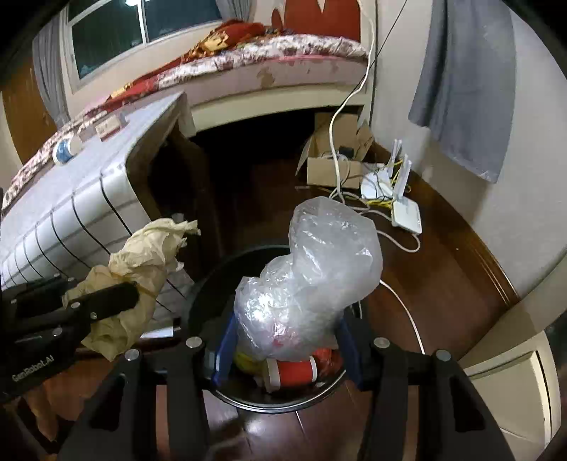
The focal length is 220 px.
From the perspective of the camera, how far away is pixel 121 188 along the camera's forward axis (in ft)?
0.49

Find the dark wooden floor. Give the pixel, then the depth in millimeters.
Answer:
(425,283), 507 millimeters

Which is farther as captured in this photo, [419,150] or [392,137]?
[392,137]

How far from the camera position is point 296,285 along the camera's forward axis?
0.324ft

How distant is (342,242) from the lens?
9.3 cm

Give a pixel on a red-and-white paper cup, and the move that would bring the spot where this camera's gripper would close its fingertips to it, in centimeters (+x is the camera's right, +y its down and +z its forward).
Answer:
(292,371), offset (0.9, 16.1, 17.0)

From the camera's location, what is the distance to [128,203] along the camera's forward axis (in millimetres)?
164

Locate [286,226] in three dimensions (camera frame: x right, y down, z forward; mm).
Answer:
(3, -56, 685)

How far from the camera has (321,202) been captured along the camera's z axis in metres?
0.11

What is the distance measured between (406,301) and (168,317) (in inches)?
21.40

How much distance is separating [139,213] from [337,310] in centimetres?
19.7

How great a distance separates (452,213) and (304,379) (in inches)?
27.06

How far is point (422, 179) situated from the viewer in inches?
26.86

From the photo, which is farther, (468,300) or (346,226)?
(468,300)

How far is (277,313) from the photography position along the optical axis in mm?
97

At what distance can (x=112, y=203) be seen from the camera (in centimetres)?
15.6

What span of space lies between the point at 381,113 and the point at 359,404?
1.03 metres

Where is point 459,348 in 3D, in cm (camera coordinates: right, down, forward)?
(44.6, 26.6, 37.4)

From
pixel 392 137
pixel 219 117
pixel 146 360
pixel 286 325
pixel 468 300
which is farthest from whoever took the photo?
pixel 392 137
